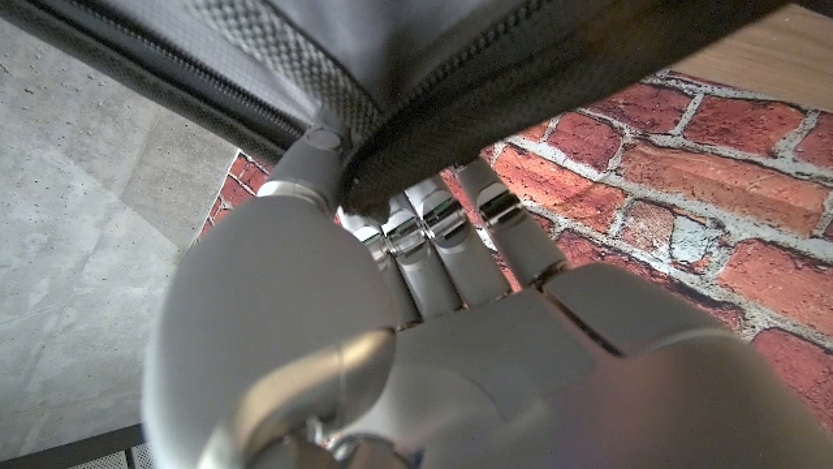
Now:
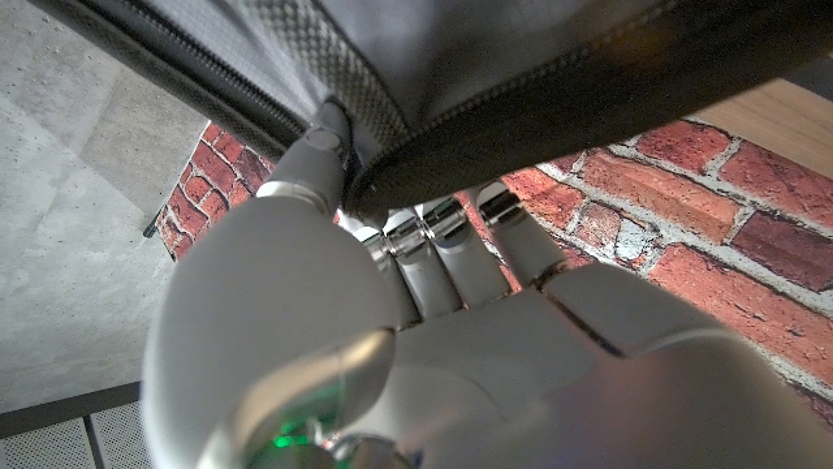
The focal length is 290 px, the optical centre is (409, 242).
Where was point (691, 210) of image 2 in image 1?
[764, 199]
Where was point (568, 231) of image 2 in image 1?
[610, 235]
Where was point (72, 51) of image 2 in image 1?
[113, 103]
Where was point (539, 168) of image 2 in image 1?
[570, 169]
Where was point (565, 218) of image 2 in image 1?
[606, 220]
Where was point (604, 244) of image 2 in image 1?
[656, 246]
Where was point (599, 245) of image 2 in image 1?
[650, 248]
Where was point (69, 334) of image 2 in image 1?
[112, 368]
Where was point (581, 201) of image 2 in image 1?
[623, 200]
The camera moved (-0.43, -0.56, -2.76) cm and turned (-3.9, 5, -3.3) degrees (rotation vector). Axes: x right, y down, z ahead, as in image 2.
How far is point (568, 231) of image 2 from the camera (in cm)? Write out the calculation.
In image 1: (610, 235)
Lens distortion: small
With the camera's turn undone = (610, 235) rotated by (3.9, -5, 3.3) degrees = (576, 226)
Shift in x = 576 - 568 = 8 px, too small to triangulate
Depth by eye ≈ 40.9 cm
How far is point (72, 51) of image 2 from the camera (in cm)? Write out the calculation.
In image 1: (113, 103)
Lens distortion: small, but non-square pixels can throw off triangulation
Depth by eye ≈ 56.9 cm
